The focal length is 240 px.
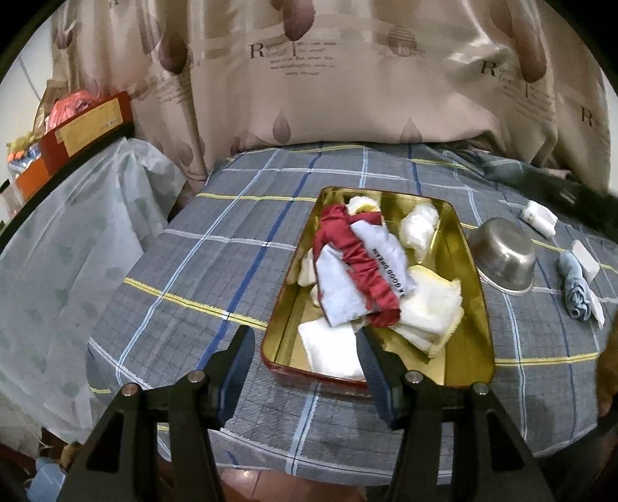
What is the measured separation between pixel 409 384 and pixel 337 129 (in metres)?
0.504

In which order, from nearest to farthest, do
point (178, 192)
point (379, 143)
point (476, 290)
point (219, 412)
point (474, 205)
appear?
point (219, 412) < point (476, 290) < point (474, 205) < point (379, 143) < point (178, 192)

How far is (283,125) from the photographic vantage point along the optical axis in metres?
0.480

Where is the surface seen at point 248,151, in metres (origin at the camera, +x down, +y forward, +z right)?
(-0.309, 0.569, -0.150)

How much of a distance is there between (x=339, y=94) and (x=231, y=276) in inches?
15.61

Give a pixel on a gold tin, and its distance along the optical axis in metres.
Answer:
[288, 328], 0.218 metres

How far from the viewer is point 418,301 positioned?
0.621 ft

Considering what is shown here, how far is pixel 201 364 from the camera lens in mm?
196

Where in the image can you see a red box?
(89, 128)

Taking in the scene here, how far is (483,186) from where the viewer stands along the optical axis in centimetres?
36.8

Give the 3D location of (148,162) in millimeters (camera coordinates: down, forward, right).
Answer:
(-356, 625, -532)

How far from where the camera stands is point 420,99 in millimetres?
356

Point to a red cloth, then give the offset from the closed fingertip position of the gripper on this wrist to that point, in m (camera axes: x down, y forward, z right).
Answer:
(359, 267), offset (-0.034, 0.067, 0.047)

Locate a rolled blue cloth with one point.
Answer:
(575, 286)

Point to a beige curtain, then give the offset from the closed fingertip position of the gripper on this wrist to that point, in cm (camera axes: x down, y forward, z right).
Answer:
(348,77), offset (-39.3, 20.9, 8.3)

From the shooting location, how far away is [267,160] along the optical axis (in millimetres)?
497

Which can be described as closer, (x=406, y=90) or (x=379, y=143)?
(x=406, y=90)

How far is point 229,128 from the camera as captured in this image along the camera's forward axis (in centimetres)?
52.4

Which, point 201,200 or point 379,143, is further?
point 379,143

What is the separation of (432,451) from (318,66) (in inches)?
20.27

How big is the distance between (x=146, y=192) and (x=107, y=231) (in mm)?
187

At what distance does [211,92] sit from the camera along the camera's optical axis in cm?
41.3

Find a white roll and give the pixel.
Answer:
(539, 218)
